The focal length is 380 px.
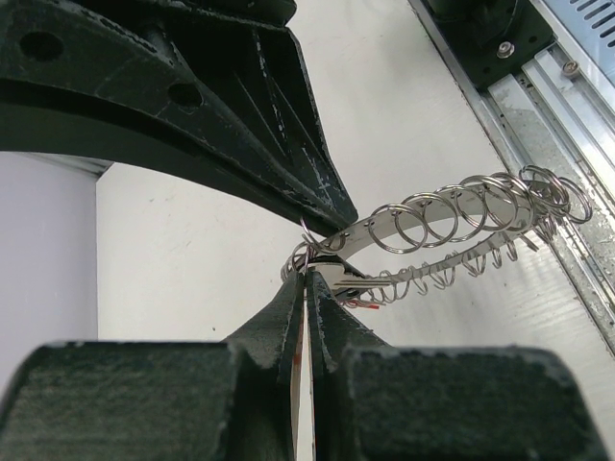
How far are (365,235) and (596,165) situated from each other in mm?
236

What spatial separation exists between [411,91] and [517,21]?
0.10 meters

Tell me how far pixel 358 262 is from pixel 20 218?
25.93 inches

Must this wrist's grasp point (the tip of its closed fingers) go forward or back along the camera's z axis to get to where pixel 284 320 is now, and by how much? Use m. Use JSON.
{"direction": "back", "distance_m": 0.055}

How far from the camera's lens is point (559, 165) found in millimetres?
294

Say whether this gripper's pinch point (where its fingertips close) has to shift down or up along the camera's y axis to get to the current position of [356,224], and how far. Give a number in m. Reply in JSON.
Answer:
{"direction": "up", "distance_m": 0.022}

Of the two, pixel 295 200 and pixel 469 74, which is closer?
pixel 295 200

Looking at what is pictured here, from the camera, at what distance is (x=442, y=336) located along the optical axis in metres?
0.32

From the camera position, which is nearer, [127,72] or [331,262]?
[127,72]

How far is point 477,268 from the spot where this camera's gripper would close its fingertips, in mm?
214

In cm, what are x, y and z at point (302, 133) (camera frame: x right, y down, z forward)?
(-0.2, -4.0, 15.2)

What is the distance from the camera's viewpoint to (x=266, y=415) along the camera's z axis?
0.05 m

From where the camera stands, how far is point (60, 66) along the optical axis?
86 millimetres

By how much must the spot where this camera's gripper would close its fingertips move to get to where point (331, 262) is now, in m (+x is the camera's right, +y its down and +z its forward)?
(0.009, -0.006, 0.007)

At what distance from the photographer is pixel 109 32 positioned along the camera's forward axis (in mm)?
84

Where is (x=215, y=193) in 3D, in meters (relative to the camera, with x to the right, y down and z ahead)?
(-0.134, -0.059, 0.548)

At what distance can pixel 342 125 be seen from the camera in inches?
16.95

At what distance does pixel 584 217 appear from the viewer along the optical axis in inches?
10.77

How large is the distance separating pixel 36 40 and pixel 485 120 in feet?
1.12

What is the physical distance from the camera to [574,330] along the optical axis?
0.870 feet

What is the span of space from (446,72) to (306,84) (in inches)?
10.81

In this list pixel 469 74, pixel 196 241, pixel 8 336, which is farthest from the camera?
pixel 8 336

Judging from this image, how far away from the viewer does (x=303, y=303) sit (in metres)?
0.12

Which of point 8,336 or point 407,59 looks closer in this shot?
point 407,59

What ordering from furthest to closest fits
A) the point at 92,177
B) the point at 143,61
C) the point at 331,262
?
the point at 92,177
the point at 331,262
the point at 143,61

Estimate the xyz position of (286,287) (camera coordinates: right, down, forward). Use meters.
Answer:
(-0.007, 0.017, 0.123)

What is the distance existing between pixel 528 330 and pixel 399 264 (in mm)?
118
